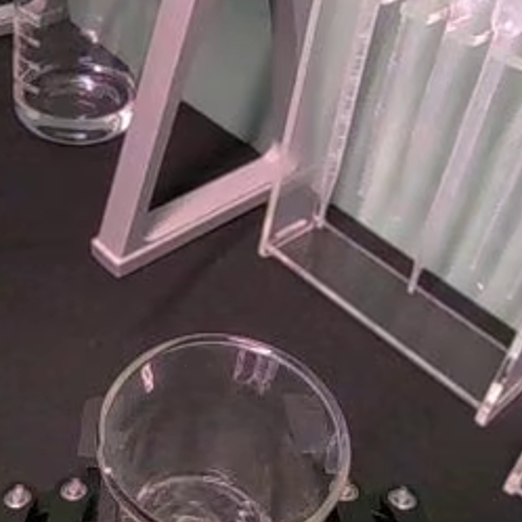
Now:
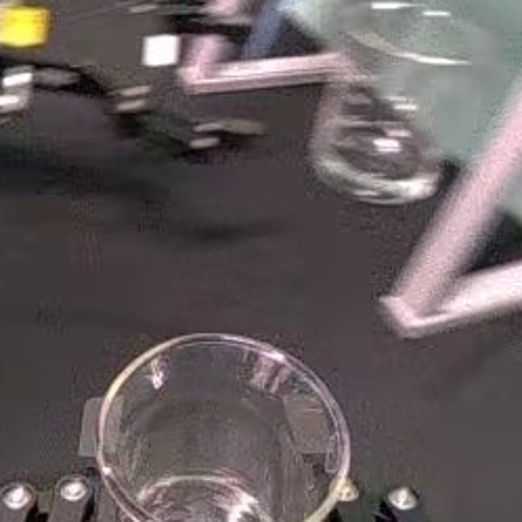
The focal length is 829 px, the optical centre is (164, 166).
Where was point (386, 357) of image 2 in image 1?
[97, 302]
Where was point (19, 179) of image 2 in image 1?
out of view
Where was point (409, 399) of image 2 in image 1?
[123, 340]
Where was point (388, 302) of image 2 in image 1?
[94, 246]
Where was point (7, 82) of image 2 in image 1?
out of view
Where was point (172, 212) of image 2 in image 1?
out of view
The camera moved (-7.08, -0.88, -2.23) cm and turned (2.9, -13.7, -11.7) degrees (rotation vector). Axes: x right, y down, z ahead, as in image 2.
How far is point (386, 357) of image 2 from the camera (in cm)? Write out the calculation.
Same point in image 1: (97, 302)
Lens distortion: small
With the camera's turn undone = (97, 302) rotated by (-2.9, 13.7, 11.7) degrees = (264, 350)
Shift in x = 264 - 386 = -122 px
Pixels from centre = 264 - 164 = 100 px
Depth = (focal length × move right - pixels from centre × move ahead) / shift = (829 × (-7.08) - 100 × (-2.23)) / (-122) = (-5869.32 - (-223)) / (-122) = -5646.32 / (-122) = 46.3 cm
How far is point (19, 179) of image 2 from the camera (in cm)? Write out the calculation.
Same point in image 1: out of view, so can't triangulate
Depth ≈ 54.4 cm
